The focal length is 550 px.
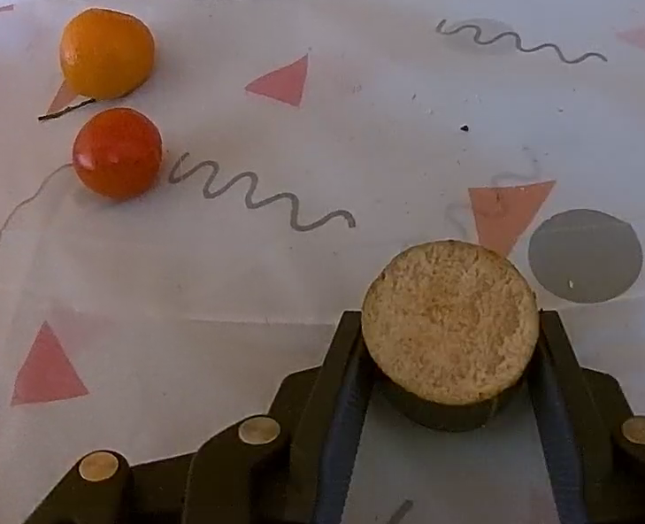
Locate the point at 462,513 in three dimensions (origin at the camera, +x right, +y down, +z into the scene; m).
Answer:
(0.025, 0.052, 0.100)

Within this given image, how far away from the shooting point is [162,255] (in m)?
0.153

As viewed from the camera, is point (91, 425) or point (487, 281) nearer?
point (487, 281)

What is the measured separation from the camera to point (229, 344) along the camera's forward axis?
13.3 cm

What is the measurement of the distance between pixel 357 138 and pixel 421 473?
103 millimetres

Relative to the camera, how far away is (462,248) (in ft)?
0.356

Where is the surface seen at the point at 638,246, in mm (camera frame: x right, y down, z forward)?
(81, -2, 124)

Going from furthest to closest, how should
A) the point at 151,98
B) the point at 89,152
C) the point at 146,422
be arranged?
the point at 151,98
the point at 89,152
the point at 146,422

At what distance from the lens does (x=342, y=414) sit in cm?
9.1

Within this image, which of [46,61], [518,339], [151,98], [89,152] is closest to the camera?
[518,339]

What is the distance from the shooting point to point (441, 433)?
111 millimetres

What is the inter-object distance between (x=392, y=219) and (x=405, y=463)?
2.58 inches

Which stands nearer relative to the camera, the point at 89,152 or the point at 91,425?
the point at 91,425

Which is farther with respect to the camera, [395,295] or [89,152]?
[89,152]

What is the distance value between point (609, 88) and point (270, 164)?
117 mm

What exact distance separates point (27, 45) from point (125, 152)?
0.151 meters

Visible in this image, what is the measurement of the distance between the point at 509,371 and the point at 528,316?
0.012 meters

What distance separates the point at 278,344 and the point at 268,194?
4.9 cm

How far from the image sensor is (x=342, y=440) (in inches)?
3.53

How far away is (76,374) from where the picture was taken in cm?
13.4

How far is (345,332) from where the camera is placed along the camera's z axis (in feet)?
0.364

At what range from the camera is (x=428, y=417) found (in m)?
0.104

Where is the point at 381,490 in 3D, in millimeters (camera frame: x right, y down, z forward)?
(10, 48, 107)
